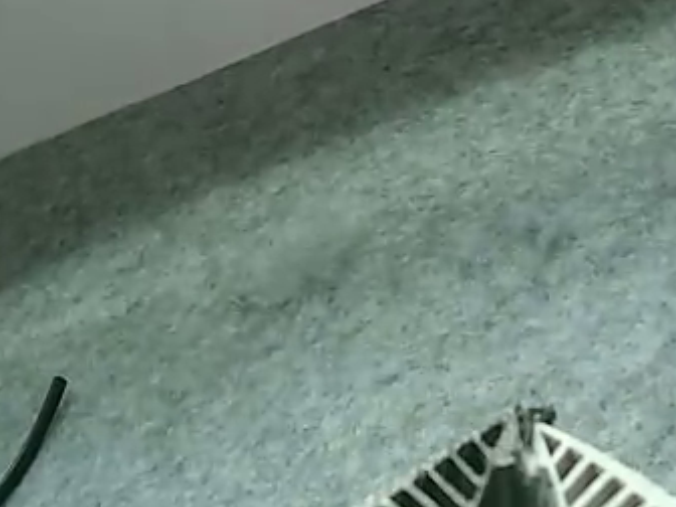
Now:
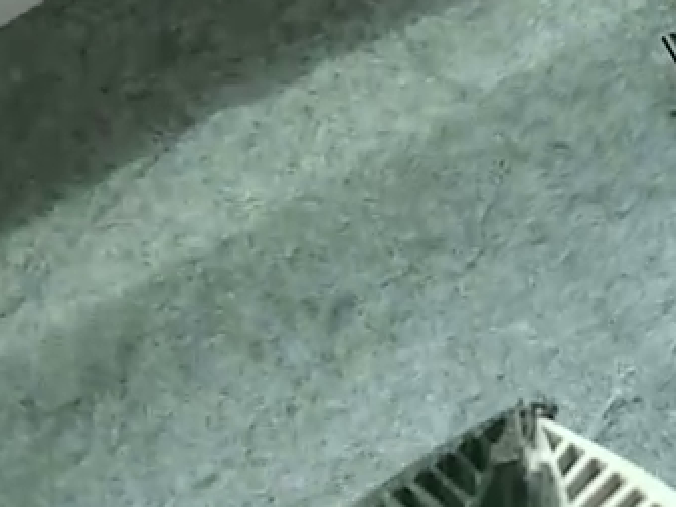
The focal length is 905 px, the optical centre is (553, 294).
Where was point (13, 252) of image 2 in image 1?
[270, 183]
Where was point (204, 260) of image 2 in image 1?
[437, 196]
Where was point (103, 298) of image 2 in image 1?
[337, 222]
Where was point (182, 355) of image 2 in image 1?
[395, 271]
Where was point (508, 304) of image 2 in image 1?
out of view
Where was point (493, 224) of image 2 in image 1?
out of view
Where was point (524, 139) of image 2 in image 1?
out of view
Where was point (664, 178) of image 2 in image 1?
out of view
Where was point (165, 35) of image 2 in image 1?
[450, 32]
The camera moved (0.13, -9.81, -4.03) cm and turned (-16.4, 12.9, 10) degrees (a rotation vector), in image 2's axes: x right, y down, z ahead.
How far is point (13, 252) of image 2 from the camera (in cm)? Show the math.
In image 1: (270, 183)
Lens distortion: small
With the camera's turn undone = (270, 183) rotated by (16.4, -12.9, -10) degrees = (-53, -43)
Disparity in y = -43 − 252 = -295 px
Pixels from centre = -43 − 294 = -337 px
Depth = (focal length × move down − pixels from centre × move ahead) ÷ disparity = (905 × (-9.81) − (-337) × (-4.03)) ÷ (-295) = (-8878.05 − 1358.11) ÷ (-295) = -10236.16 ÷ (-295) = 34.7 cm
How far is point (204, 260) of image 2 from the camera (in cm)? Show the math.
In image 1: (437, 196)
Lens distortion: small
With the camera's turn undone = (437, 196) rotated by (16.4, -12.9, -10) degrees = (159, -52)
Disparity in y = -52 − 260 = -312 px
Pixels from centre = -52 − 294 = -346 px
Depth = (focal length × move down − pixels from centre × move ahead) ÷ disparity = (905 × (-9.81) − (-346) × (-4.03)) ÷ (-312) = (-8878.05 − 1394.38) ÷ (-312) = -10272.43 ÷ (-312) = 32.9 cm
